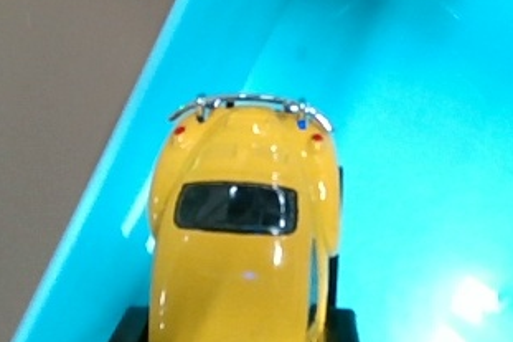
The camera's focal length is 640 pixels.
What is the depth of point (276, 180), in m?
0.141
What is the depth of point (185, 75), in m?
0.218
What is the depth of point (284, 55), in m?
0.286
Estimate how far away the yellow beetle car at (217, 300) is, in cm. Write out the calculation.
Physical span: about 3.9 cm
Opposite edges: (152, 298), (330, 305)
Span in pixels = sqrt((330 - 152)^2 + (305 - 298)^2) = 178 px
Depth = focal length * physical span / span in pixels = 640 * 3.9 / 178 = 14.0 cm
